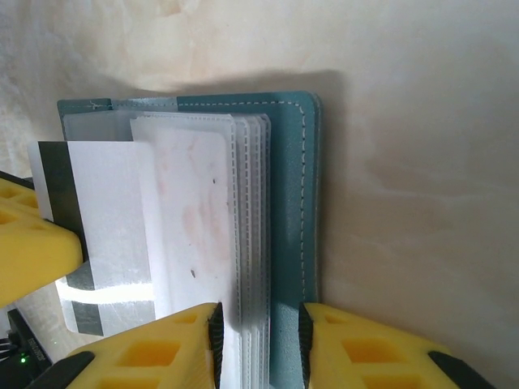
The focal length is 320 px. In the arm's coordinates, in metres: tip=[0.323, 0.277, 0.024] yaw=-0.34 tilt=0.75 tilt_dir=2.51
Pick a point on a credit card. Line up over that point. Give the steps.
Credit card: at (106, 211)
Spot straight below the gripper: (279, 306)
Error right in the picture ≈ -0.067 m
Error up in the picture ≈ 0.022 m
Picture right, in the arm's axes = (cos(yaw), sin(yaw)) = (cos(-0.34), sin(-0.34)) = (0.943, -0.333)
Picture up, in the arm's axes = (-sin(yaw), cos(yaw)) = (0.333, 0.943)
Move = error right × picture right + error up × picture up = -0.067 × (0.943, -0.333) + 0.022 × (0.333, 0.943) = (-0.056, 0.043) m
New position = tip + move = (0.323, 0.277) + (-0.056, 0.043) = (0.267, 0.320) m
Length of the move = √((-0.056)² + 0.043²) = 0.071 m
Lined up to begin with (within 0.02 m)? 0.071 ≥ 0.02, so no
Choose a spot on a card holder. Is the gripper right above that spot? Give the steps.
Card holder: at (292, 203)
Spot straight below the gripper: (279, 306)
Error right in the picture ≈ 0.003 m
Error up in the picture ≈ 0.033 m
Picture right, in the arm's axes = (cos(yaw), sin(yaw)) = (cos(-0.34), sin(-0.34)) = (0.943, -0.333)
Picture up, in the arm's axes = (-sin(yaw), cos(yaw)) = (0.333, 0.943)
Move = error right × picture right + error up × picture up = 0.003 × (0.943, -0.333) + 0.033 × (0.333, 0.943) = (0.014, 0.030) m
New position = tip + move = (0.323, 0.277) + (0.014, 0.030) = (0.337, 0.307) m
Length of the move = √(0.014² + 0.030²) = 0.033 m
Lined up (within 0.02 m)? 0.033 ≥ 0.02, so no
